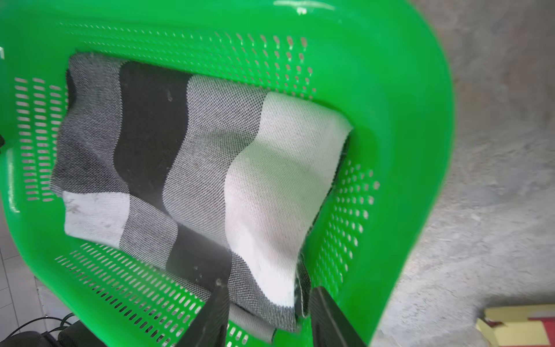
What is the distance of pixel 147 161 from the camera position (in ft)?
0.662

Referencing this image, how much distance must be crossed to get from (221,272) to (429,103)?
207 millimetres

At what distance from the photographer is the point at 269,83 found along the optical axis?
0.478ft

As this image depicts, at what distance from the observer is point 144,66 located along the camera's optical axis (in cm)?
18.3

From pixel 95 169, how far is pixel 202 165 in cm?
15.9

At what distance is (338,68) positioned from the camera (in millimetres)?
104

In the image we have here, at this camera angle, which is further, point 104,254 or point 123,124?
point 104,254

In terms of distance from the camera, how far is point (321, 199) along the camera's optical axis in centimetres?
13.2

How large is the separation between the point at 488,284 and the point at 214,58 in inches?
10.22

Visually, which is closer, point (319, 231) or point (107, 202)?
point (319, 231)

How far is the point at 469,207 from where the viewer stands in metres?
0.145

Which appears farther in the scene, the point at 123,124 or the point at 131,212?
the point at 131,212

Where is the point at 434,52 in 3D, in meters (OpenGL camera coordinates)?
(0.058, 0.041, -0.069)

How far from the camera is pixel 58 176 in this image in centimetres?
23.3

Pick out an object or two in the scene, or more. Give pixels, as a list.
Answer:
- basket (404,149)
- card box (516,327)

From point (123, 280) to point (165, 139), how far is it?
16.2 centimetres

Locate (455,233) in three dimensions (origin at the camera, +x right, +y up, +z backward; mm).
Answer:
(142, -40, -150)

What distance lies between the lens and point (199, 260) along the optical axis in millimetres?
211
